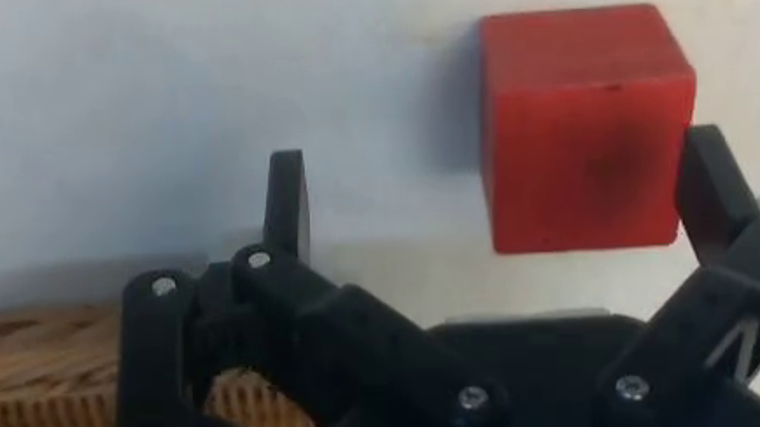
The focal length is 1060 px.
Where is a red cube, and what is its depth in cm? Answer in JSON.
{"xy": [584, 126], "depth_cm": 26.0}
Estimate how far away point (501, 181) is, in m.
0.27
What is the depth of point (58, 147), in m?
0.32
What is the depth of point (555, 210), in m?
0.28
